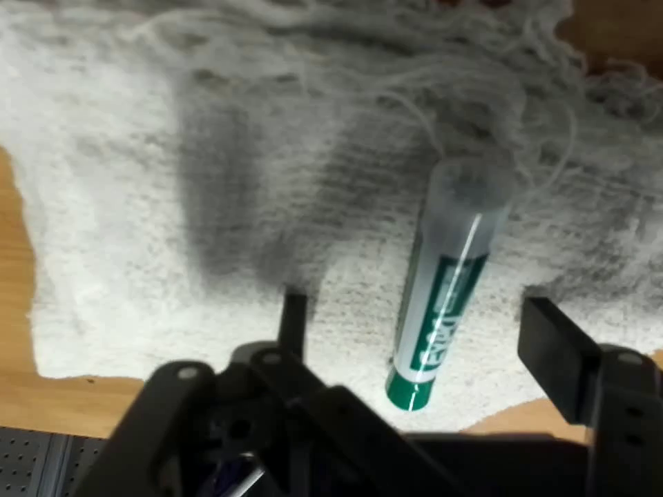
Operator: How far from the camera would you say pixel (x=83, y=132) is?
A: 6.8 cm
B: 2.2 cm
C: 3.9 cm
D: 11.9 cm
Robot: D
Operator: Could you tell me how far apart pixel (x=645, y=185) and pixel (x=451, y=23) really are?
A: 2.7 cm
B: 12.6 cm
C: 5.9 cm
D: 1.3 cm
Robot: C
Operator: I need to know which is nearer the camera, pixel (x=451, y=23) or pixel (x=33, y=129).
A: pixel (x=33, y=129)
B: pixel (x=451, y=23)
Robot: B
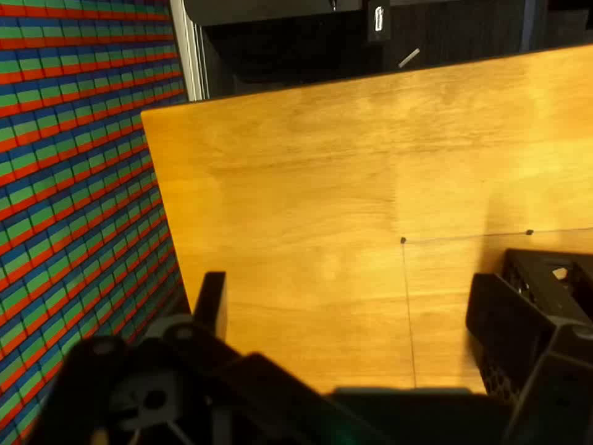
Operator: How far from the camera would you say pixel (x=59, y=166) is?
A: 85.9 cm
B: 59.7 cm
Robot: A
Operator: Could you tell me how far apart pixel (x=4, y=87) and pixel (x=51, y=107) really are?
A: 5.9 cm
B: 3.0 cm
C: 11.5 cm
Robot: C
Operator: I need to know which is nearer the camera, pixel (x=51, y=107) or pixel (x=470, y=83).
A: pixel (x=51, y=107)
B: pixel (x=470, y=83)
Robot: B
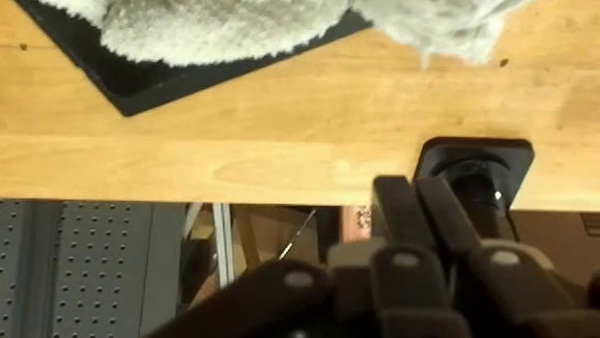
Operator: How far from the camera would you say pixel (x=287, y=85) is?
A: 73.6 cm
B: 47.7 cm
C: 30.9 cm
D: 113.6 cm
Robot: B
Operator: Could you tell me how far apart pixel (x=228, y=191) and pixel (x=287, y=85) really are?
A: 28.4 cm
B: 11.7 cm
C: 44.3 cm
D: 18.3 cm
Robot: B
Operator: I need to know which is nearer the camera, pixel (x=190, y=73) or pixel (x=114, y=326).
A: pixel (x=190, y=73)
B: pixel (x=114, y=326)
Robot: A
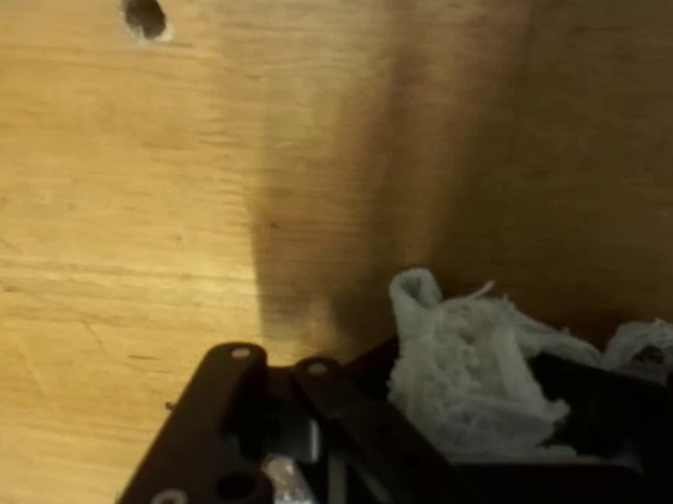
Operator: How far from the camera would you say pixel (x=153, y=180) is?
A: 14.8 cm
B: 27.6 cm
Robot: A
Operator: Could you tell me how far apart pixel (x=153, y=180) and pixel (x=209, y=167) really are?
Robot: 1.7 cm
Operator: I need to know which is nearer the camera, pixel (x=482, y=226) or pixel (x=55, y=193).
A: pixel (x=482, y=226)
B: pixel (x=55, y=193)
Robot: A
